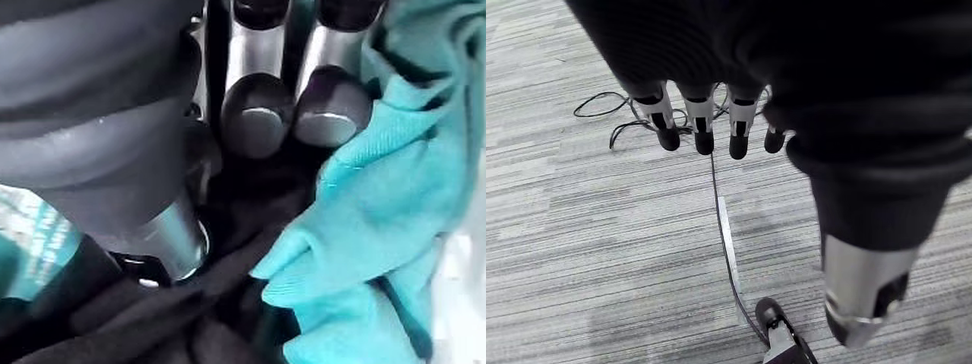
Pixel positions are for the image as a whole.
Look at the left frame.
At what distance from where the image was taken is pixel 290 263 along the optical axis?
94 mm

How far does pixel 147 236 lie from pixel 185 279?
1.12 inches

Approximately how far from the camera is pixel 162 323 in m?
0.10

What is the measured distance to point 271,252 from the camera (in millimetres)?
94

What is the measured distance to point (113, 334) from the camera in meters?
0.10

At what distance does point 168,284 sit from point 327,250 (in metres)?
0.04

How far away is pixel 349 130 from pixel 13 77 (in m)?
0.07

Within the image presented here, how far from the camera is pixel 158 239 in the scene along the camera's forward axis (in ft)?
0.25

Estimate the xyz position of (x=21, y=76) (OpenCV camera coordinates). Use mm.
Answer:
(-26, -12, 42)

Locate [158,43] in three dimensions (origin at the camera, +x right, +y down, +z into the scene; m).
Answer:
(-0.011, -0.017, 0.049)

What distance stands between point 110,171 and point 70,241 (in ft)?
0.24

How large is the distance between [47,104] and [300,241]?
0.06 metres

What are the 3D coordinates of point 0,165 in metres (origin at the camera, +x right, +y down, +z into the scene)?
(-0.037, -0.003, 0.055)

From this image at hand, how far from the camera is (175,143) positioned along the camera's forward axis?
0.196 feet

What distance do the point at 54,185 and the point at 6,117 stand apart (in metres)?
0.01

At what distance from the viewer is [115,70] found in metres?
0.05

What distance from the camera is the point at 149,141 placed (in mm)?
54

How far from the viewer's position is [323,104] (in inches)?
3.54
